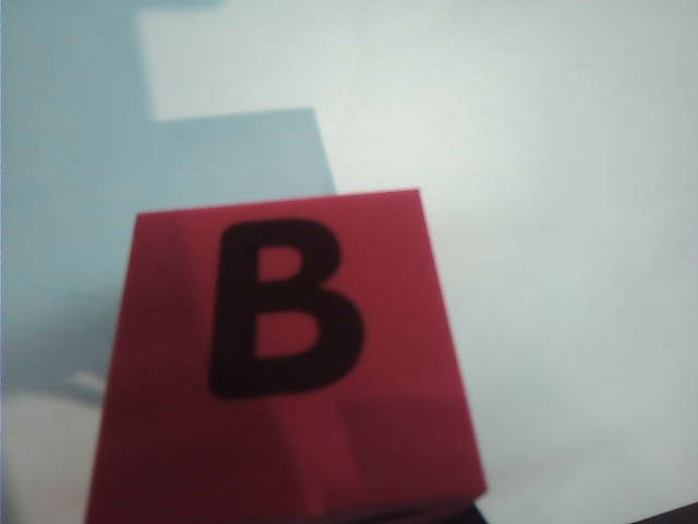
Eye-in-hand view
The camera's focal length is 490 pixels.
Looking through the camera, the spot at column 569, row 338 is about 18.7 centimetres away.
The straight-line distance between the spot at column 485, row 247 and the spot at column 460, row 170 is 2.9 centimetres.
Seen from the camera, the spot at column 96, row 71 lies at a depth of 13.1 centimetres.
Taking depth into account, the spot at column 96, row 71 and the spot at column 41, row 427 are 12.3 centimetres apart.
Along the camera's viewing axis, the spot at column 563, row 117 is 15.2 centimetres out.
The camera's distance to the spot at column 80, row 121 comes out to 13.5 centimetres.
The estimated distance from the spot at column 569, row 338 to the spot at column 563, row 117 is 8.3 centimetres.
The spot at column 485, row 247 is at a depth of 16.7 centimetres.
